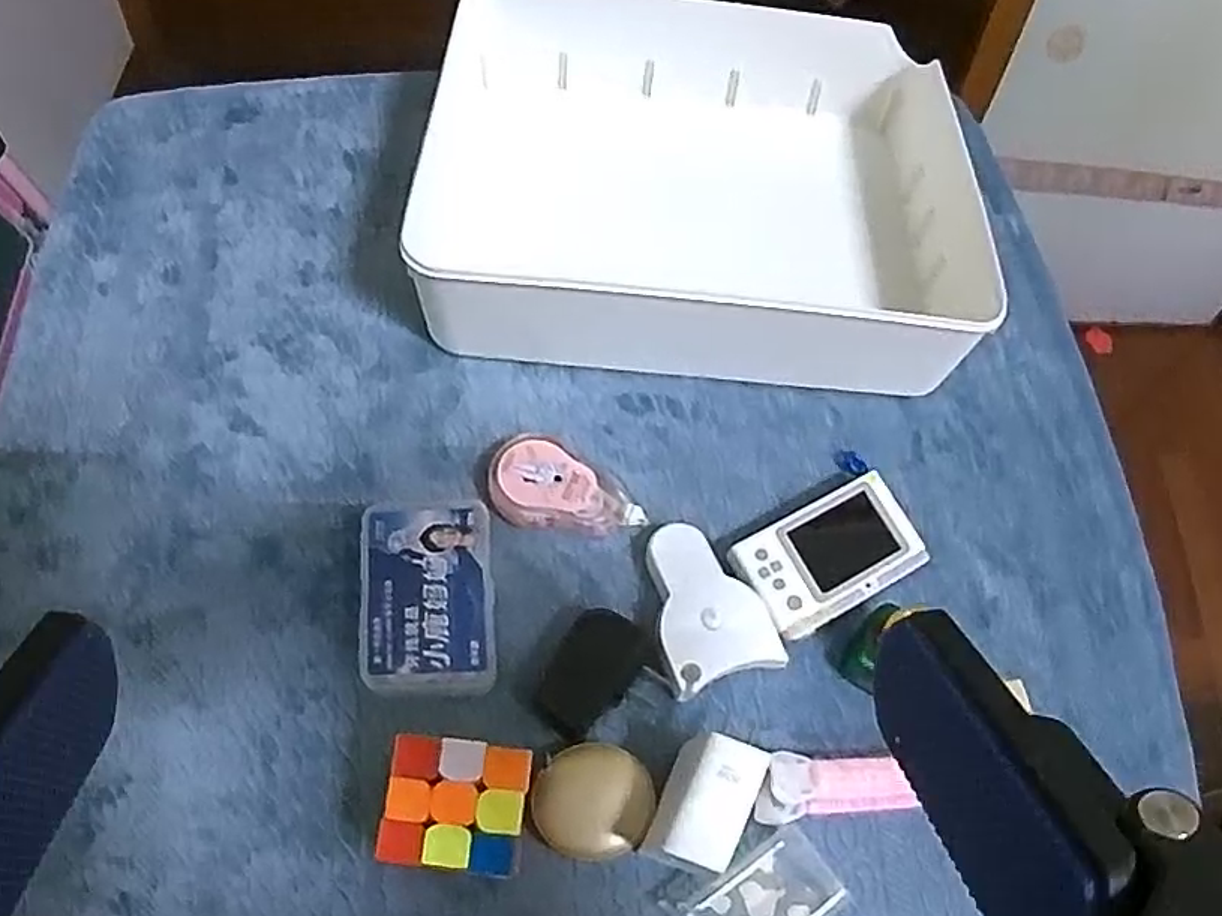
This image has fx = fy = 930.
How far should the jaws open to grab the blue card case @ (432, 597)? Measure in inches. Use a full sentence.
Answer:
The real-world width of the blue card case @ (432, 597) is close to 2.3 inches.
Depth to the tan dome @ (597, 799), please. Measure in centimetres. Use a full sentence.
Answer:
Looking through the camera, the tan dome @ (597, 799) is about 35.0 centimetres away.
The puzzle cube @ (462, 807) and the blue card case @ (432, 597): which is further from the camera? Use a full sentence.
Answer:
Looking at the puzzle cube @ (462, 807) and the blue card case @ (432, 597), the one further back is the blue card case.
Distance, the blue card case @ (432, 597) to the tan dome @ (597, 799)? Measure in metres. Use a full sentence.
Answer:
The real-world distance between the blue card case @ (432, 597) and the tan dome @ (597, 799) is approximately 0.112 metres.
